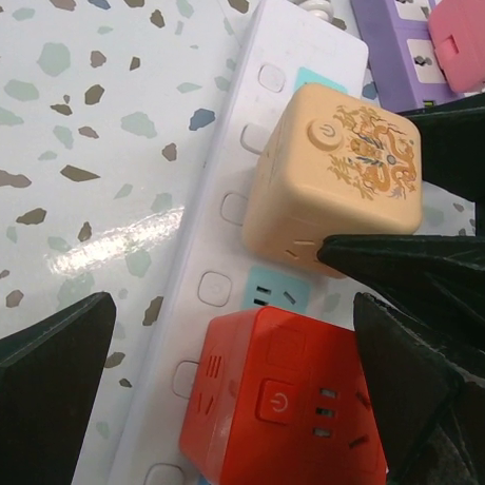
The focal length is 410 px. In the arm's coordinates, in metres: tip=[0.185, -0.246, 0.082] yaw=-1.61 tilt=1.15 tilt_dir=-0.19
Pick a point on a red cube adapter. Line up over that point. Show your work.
Red cube adapter: pixel (279, 411)
Spot straight below the gripper: (202, 314)
Offset right in the image: about 0.012 m
Offset up in the image: about -0.036 m
Image right, in the arm's axes = (cos(yaw), sin(yaw)) = (cos(-1.61), sin(-1.61)) = (-0.039, -0.999)
Image up, in the arm's axes = (-sin(yaw), cos(yaw)) = (0.999, -0.039)
Move = offset right * image right + offset up * image up = 0.012 * (-0.039, -0.999) + (-0.036) * (0.999, -0.039) = (-0.036, -0.011) m
Target = tip + move = (0.185, -0.246) + (-0.036, -0.011) = (0.149, -0.257) m
Length of the move = sqrt((-0.036)^2 + (-0.011)^2) = 0.038 m
Already lined up (within 0.02 m)? 0.038 >= 0.02, so no
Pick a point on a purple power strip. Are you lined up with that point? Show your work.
Purple power strip: pixel (391, 7)
Spot straight below the gripper: (202, 314)
Offset right in the image: about 0.124 m
Offset up in the image: about 0.213 m
Image right, in the arm's axes = (cos(yaw), sin(yaw)) = (cos(-1.61), sin(-1.61)) = (-0.039, -0.999)
Image up, in the arm's axes = (-sin(yaw), cos(yaw)) = (0.999, -0.039)
Move = offset right * image right + offset up * image up = 0.124 * (-0.039, -0.999) + 0.213 * (0.999, -0.039) = (0.208, -0.132) m
Target = tip + move = (0.185, -0.246) + (0.208, -0.132) = (0.393, -0.378) m
Length of the move = sqrt(0.208^2 + (-0.132)^2) = 0.246 m
Lined up (within 0.02 m)? 0.246 >= 0.02, so no
